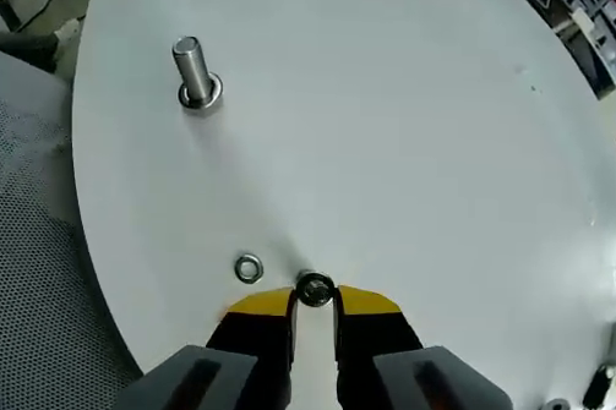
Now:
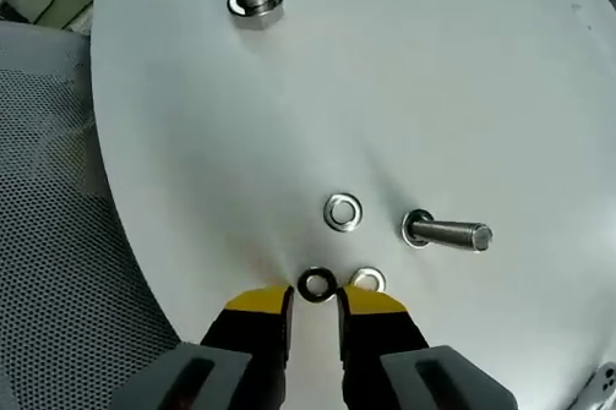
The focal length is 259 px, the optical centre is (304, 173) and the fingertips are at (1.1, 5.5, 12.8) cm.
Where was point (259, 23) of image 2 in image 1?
[201, 113]
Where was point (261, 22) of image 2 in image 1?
[203, 112]
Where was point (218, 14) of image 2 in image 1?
[173, 96]
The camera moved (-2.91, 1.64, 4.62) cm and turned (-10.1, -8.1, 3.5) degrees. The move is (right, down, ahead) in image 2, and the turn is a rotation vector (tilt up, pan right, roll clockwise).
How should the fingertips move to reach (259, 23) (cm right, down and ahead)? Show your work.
Match in image 1: (201, 113)
Lens distortion: too large to triangulate
Depth ≈ 13.8 cm
Right of the camera ≈ -2.8 cm
Down from the camera ≈ -9.2 cm
Offset = (right, down, depth) - fingertips = (-2.8, -9.2, 13.8) - (1.1, 5.5, 12.8) = (-3.9, -14.7, 1.0) cm
Between the fingers? no
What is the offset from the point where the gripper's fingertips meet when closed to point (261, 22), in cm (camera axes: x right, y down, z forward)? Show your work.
Match in image 1: (203, 112)
Lens distortion: too large to triangulate
Depth ≈ 13.7 cm
Right of the camera ≈ -2.6 cm
Down from the camera ≈ -9.2 cm
Offset = (right, down, depth) - fingertips = (-2.6, -9.2, 13.7) - (1.1, 5.5, 12.8) = (-3.7, -14.7, 0.9) cm
Between the fingers? no
